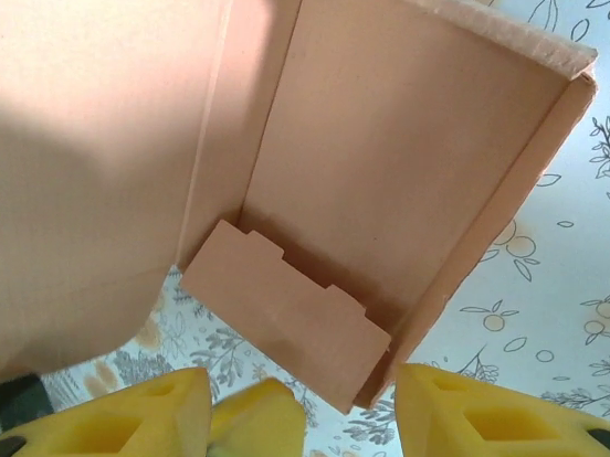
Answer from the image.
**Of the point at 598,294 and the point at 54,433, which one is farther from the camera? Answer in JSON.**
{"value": "point at 598,294"}

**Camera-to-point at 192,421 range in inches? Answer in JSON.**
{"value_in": 3.1}

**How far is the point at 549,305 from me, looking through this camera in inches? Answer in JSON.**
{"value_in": 6.6}

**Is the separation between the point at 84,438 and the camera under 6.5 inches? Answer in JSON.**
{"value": true}

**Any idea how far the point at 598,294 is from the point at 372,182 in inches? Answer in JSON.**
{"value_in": 3.6}

